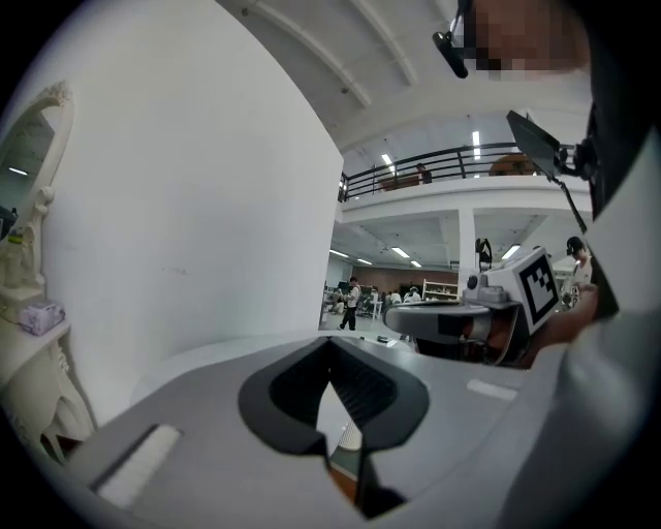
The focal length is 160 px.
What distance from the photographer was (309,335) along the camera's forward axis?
2.760 ft

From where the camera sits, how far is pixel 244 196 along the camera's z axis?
24.12 inches

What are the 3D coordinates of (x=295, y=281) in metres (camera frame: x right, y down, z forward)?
(-0.184, 0.100, 0.851)

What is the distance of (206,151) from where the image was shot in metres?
0.461

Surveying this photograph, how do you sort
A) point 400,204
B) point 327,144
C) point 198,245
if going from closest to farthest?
point 198,245 → point 327,144 → point 400,204

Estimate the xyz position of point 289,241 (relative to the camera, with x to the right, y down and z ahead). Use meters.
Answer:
(-0.208, -0.119, 0.808)

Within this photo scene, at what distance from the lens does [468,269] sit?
168.8 centimetres

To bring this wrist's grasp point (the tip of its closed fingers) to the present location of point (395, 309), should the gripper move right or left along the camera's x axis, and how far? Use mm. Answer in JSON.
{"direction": "right", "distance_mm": 59}

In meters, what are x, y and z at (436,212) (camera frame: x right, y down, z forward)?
(1.712, -0.821, 2.133)

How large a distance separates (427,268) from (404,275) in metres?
0.917

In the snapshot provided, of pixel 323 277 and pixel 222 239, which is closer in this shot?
pixel 222 239

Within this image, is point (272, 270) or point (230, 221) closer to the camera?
point (230, 221)

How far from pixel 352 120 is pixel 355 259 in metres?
4.612

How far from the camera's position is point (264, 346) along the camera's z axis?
60.1cm

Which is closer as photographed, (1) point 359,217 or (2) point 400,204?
(2) point 400,204

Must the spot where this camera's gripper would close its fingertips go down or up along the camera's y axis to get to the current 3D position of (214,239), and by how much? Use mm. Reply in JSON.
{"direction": "up", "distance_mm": 152}

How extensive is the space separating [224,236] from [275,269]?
283 millimetres

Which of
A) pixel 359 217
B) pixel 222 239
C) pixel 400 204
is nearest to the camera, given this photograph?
pixel 222 239

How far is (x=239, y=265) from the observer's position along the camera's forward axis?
0.620 m

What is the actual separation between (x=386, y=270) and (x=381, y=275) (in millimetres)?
271

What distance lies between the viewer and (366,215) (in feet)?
9.849

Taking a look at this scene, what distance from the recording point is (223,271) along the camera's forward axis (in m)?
0.572

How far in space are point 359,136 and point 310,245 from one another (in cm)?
457.4

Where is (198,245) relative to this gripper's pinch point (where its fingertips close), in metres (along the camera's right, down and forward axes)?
(-0.508, -0.124, 0.386)

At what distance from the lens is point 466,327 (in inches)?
4.15

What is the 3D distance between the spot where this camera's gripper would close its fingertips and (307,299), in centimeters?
83.4

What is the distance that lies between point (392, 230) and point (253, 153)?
387.1cm
